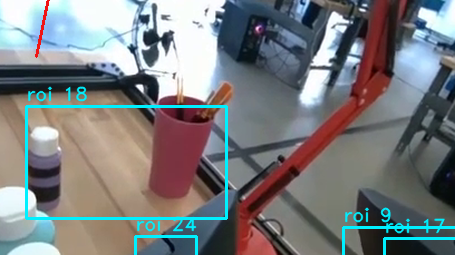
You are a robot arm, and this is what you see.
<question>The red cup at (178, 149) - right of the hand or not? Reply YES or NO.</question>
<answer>NO</answer>
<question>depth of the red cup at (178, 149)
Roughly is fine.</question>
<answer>47 cm</answer>
